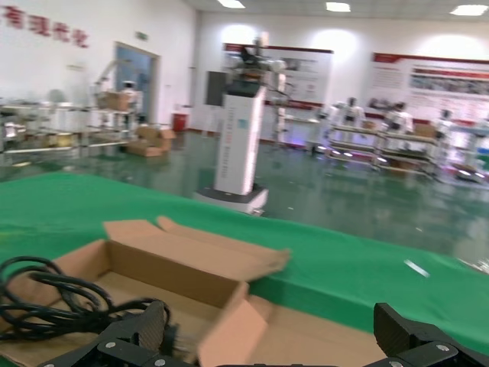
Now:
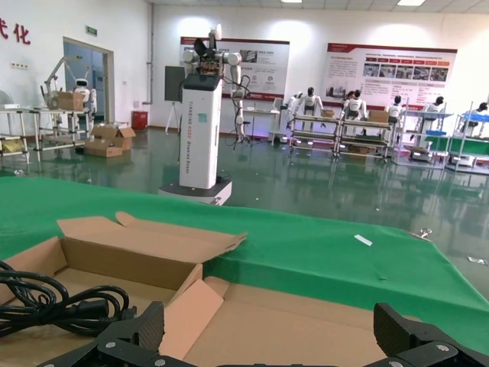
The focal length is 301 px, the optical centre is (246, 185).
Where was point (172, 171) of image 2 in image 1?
[207, 174]
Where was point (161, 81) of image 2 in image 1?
[203, 85]
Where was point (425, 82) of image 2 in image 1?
[478, 96]
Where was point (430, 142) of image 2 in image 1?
[480, 161]
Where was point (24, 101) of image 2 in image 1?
[76, 100]
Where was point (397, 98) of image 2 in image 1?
[445, 112]
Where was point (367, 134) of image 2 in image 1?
[411, 148]
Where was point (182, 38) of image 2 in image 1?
[225, 45]
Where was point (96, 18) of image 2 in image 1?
[149, 24]
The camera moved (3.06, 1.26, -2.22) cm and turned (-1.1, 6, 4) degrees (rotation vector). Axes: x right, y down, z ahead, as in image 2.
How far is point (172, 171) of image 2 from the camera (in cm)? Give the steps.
In image 1: (207, 174)
Lens distortion: small
With the camera's turn undone = (207, 174) rotated by (1.1, -6, -4) degrees = (173, 172)
Parallax in x = 173 - 172 = 1 px, too small to triangulate
Depth ~ 409.6 cm
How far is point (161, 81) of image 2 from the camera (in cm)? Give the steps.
In image 1: (203, 85)
Lens distortion: small
With the camera's turn undone = (203, 85) rotated by (1.1, -6, -4) degrees = (162, 81)
Parallax in x = 162 - 161 = 1 px, too small to triangulate
Depth ~ 681.4 cm
